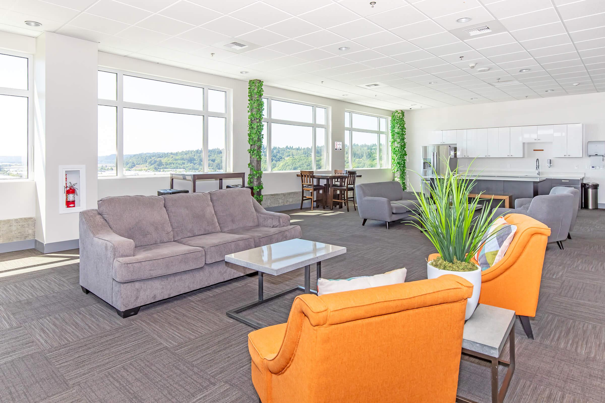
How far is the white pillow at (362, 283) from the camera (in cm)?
160.9
